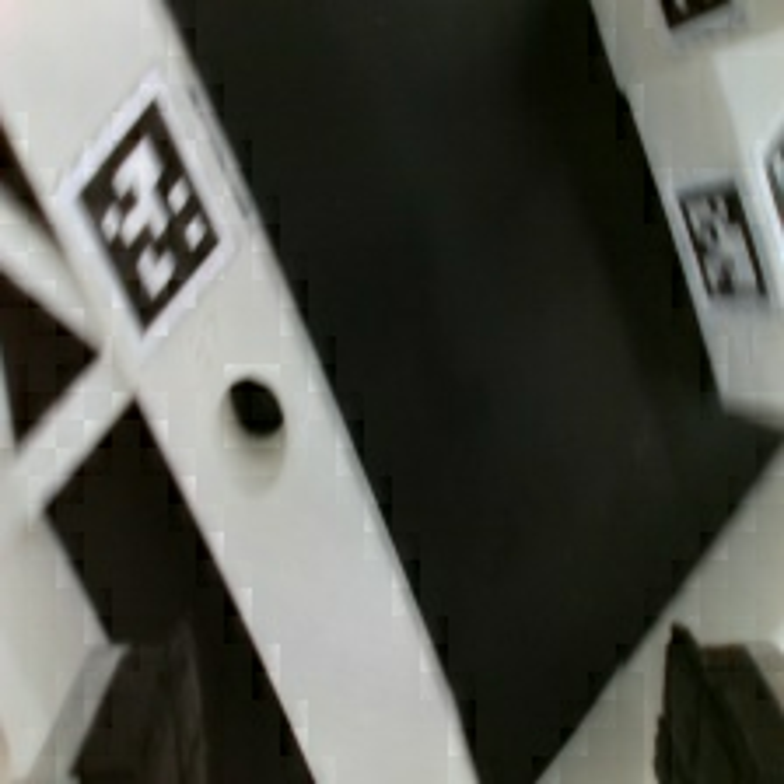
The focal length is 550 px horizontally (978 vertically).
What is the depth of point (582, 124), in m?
0.156
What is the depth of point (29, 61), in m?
0.108
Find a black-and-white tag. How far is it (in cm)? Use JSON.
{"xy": [719, 232], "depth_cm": 14.7}
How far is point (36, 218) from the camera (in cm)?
13.5
